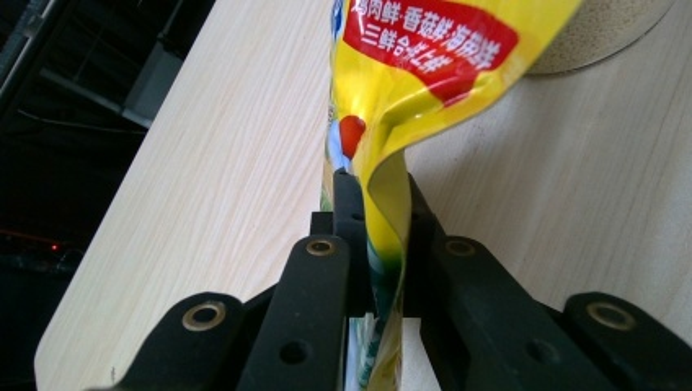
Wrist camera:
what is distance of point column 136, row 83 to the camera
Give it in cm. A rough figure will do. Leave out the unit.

142

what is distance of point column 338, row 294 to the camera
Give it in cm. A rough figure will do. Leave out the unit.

6

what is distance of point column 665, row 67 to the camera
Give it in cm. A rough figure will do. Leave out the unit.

14

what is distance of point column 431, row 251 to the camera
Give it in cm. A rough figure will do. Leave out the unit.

8

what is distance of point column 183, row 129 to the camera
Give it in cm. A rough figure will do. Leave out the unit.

41

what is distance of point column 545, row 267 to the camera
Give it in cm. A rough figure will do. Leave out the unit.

14

